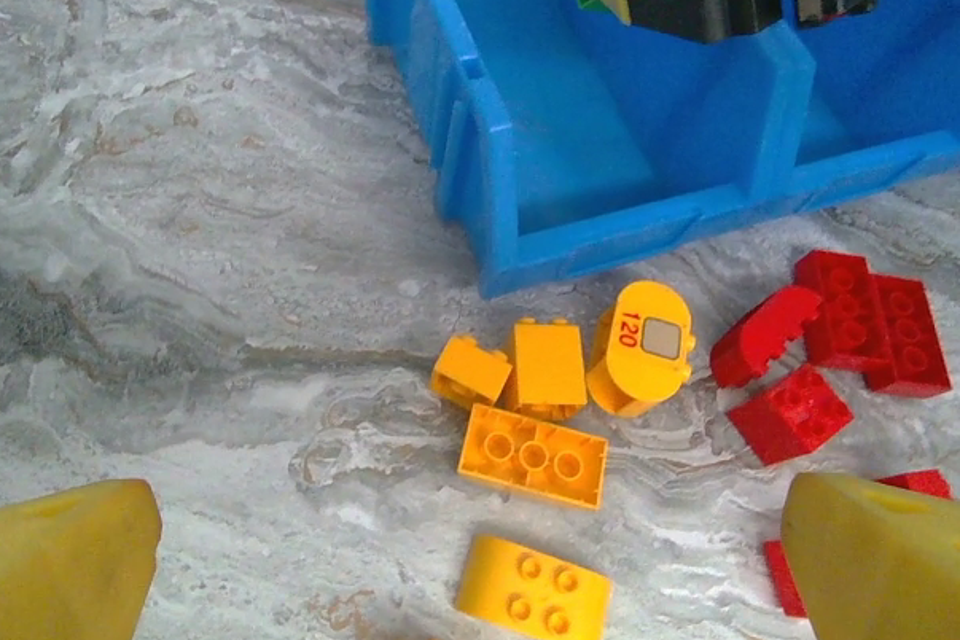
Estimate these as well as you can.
> Suppose the frame gets spun around a half turn. Would the orange bricks @ <530, 451> then be to the right or left of the red bricks @ <835, 355>? Return JSON.
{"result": "right"}
> To move the red bricks @ <835, 355> farther from the middle of the picture, which way would it have to go, left or right? Return JSON.
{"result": "right"}
